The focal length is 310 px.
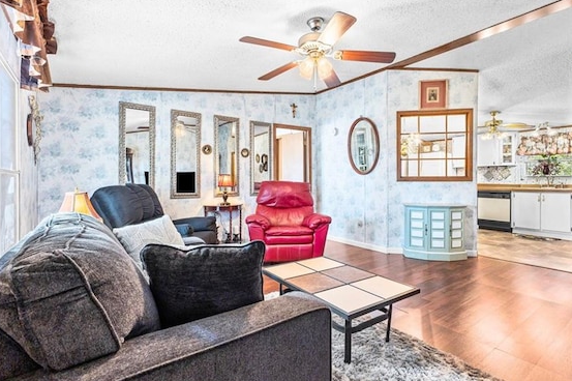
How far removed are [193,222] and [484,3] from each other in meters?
3.79

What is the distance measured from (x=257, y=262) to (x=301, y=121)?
472 centimetres

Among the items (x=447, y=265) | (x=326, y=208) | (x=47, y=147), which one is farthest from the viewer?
(x=326, y=208)

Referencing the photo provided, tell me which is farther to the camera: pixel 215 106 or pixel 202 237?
pixel 215 106

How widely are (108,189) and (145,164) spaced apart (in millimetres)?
1849

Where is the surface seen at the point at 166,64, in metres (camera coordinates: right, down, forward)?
(-1.46, -1.54, 3.82)

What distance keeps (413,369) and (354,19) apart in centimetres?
226

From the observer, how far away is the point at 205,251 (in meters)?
1.09

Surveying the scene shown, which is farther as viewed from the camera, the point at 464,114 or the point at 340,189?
the point at 340,189

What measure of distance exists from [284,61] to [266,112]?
5.24ft

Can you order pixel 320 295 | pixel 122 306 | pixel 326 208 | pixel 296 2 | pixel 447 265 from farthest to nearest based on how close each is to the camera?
pixel 326 208 > pixel 447 265 > pixel 296 2 > pixel 320 295 > pixel 122 306

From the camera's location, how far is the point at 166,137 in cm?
479

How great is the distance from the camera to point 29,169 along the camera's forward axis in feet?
10.7

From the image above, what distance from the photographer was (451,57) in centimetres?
365

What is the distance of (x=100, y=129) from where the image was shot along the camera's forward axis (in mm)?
4525

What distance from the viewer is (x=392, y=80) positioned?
4222 millimetres

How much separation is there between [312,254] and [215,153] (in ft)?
7.95

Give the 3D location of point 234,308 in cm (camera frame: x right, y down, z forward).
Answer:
(-18, 40, 110)

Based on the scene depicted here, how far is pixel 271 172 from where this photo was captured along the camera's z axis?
17.8 ft

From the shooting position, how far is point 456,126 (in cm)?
420

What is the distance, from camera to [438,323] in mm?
2227

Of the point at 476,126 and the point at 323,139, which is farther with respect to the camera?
the point at 323,139

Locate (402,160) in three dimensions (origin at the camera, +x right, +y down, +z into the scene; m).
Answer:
(1.68, -0.43, 4.38)
